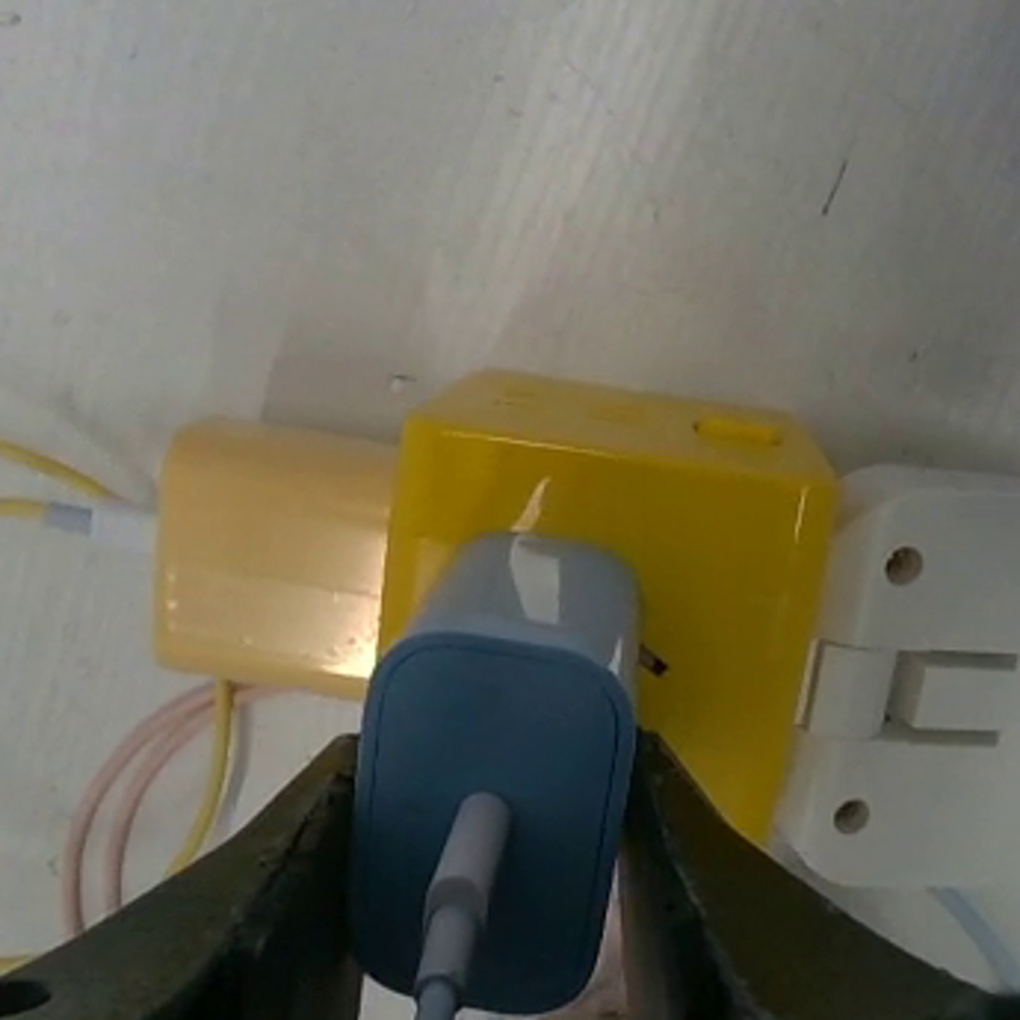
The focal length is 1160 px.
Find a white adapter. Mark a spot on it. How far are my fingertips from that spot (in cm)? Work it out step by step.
Where the fingertips would meet: pixel (502, 744), depth ≈ 14.8 cm
White adapter: pixel (991, 625), depth ≈ 16.7 cm
Ahead = object depth − fingertip depth = 16.7 − 14.8 = 1.9 cm
Right of the fingertips ≈ 7.0 cm
Down from the fingertips ≈ -1.4 cm
Distance = √(ahead² + right² + down²) = √(1.9² + 7.0² + (-1.4)²) = 7.4 cm
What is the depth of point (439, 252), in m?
0.202
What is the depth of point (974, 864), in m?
0.180
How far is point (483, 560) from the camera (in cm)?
13.9
